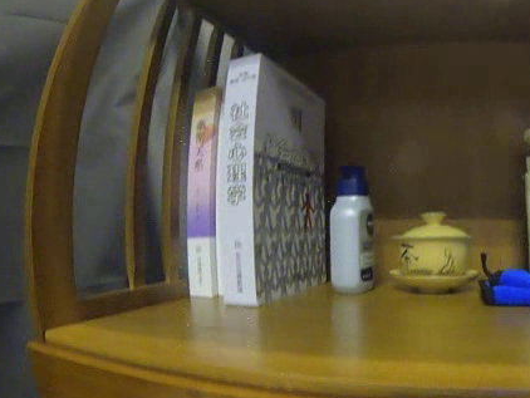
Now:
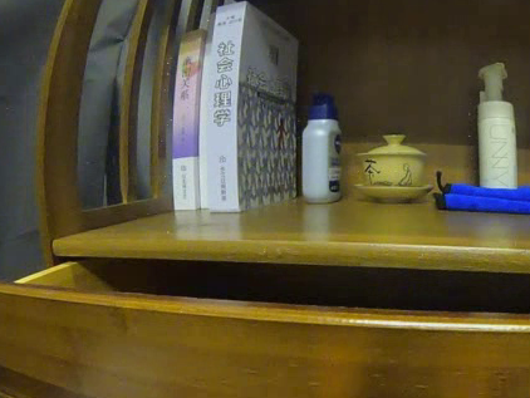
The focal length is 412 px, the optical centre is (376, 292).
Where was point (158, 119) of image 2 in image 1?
[170, 190]
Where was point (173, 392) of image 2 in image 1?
out of view
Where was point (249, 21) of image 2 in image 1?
[264, 79]
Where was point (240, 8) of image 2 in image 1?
[254, 62]
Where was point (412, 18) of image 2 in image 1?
[447, 73]
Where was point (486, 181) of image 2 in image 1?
out of view
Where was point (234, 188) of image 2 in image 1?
[251, 279]
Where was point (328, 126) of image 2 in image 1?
[358, 204]
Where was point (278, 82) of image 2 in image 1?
[302, 150]
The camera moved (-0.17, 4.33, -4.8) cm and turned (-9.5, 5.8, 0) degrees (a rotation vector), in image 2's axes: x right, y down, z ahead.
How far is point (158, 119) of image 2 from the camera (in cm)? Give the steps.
Same point in image 1: (170, 190)
Lens distortion: too large to triangulate
Depth ≈ 34.6 cm
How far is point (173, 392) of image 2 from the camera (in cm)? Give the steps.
Same point in image 1: out of view, so can't triangulate
Depth ≈ 15.0 cm
